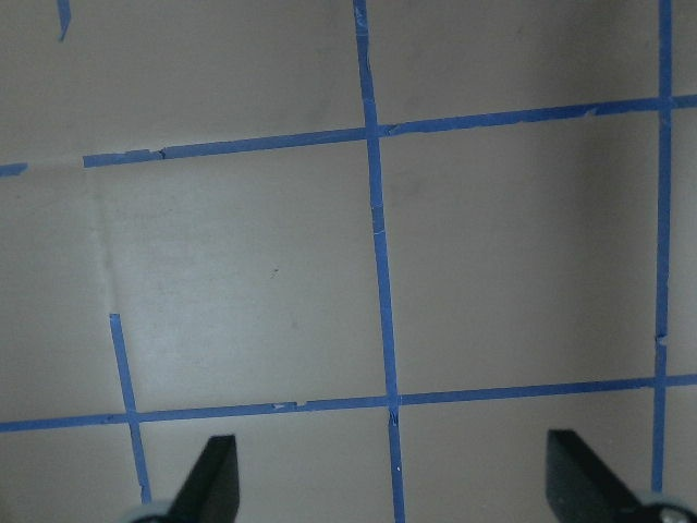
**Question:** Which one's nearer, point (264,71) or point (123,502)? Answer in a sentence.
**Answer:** Point (264,71) is nearer the lens.

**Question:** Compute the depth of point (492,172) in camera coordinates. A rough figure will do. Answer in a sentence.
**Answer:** That's 424 millimetres.

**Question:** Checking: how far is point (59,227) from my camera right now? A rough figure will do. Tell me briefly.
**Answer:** About 450 millimetres.

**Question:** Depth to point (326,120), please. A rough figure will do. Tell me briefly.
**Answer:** Estimated at 422 millimetres.

